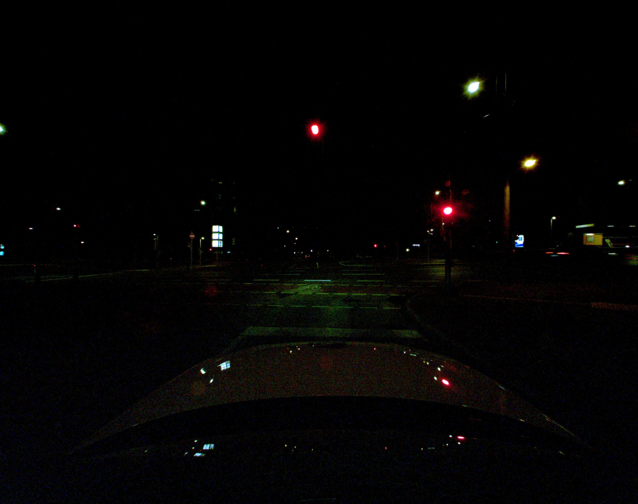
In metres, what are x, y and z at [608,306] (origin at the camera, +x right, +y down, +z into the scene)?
(6.91, 1.34, 5.79)

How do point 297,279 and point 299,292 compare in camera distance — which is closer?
point 299,292

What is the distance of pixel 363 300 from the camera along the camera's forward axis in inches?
305

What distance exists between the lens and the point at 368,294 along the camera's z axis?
9052mm

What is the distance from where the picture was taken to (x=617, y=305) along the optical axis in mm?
5883

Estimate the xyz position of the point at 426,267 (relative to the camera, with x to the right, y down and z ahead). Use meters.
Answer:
(8.96, 1.45, 20.80)

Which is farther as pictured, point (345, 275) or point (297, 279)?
point (345, 275)

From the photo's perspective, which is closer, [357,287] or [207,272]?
[357,287]

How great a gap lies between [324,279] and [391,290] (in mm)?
4855

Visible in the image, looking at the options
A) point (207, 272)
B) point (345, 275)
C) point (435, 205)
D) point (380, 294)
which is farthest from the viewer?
point (435, 205)

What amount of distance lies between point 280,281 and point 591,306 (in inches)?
451

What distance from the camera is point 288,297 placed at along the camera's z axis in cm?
837

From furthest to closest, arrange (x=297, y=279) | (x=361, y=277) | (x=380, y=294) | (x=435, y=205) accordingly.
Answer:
1. (x=435, y=205)
2. (x=361, y=277)
3. (x=297, y=279)
4. (x=380, y=294)

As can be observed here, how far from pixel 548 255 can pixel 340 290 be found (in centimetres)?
2203

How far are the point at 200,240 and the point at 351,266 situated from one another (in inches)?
2204

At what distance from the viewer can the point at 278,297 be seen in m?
8.36

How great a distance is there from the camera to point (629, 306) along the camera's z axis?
568 cm

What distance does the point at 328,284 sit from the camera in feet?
38.1

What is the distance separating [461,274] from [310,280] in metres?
10.0

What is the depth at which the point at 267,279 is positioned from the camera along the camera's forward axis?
45.3 feet

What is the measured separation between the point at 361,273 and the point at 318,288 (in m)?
7.44

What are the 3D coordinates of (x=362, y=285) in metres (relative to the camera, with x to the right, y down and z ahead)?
(1.85, 1.62, 11.23)

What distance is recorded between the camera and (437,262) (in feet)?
81.9
